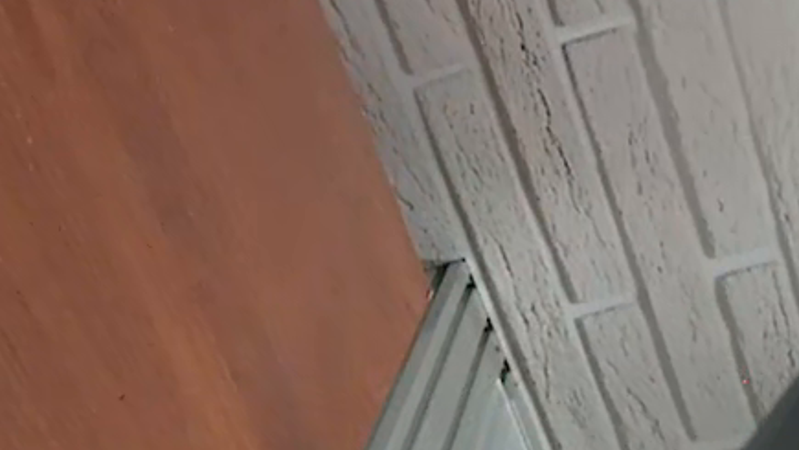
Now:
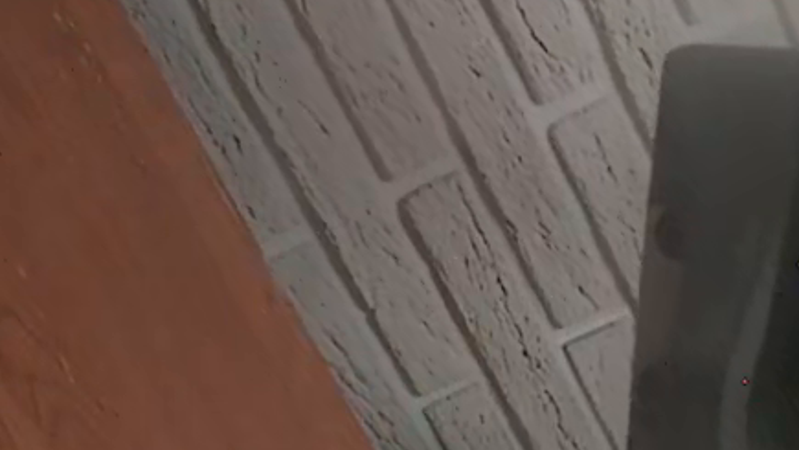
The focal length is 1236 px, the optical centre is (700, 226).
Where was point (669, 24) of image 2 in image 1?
out of view
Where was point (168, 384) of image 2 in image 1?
out of view
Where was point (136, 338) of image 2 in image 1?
out of view
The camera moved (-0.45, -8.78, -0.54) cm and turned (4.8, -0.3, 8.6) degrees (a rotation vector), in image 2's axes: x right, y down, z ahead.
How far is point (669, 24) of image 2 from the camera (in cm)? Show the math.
In image 1: out of view, so can't triangulate
Estimated depth ≈ 63.8 cm
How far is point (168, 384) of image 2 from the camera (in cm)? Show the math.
In image 1: out of view, so can't triangulate
Estimated depth ≈ 49.8 cm
